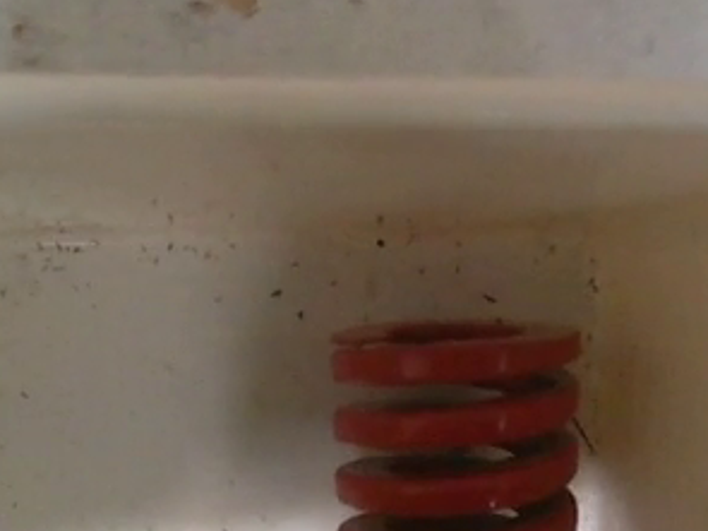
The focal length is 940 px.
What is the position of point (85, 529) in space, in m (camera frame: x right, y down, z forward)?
(-0.036, 0.035, 0.122)

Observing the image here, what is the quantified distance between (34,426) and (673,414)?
0.259 ft

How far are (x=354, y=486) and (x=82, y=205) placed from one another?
42 mm

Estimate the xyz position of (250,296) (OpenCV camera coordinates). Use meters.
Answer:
(-0.013, 0.004, 0.121)

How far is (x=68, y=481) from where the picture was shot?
12.1cm

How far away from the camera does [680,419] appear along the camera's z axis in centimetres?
10.4

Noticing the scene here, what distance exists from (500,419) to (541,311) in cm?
2.8

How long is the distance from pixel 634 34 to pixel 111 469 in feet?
0.301

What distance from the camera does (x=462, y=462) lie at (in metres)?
0.101

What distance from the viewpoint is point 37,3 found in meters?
0.122

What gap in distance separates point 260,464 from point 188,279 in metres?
0.027

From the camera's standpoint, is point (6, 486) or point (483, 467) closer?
point (483, 467)

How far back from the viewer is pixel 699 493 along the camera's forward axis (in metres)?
0.100

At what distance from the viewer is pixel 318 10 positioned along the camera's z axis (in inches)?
4.93

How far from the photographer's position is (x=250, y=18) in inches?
4.90

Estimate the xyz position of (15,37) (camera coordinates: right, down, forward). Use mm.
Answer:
(-43, -29, 122)

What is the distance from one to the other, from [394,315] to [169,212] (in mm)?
32

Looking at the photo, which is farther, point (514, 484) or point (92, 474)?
point (92, 474)

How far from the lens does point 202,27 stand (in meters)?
0.124

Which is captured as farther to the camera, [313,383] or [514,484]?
[313,383]

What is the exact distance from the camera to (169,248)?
0.119 m
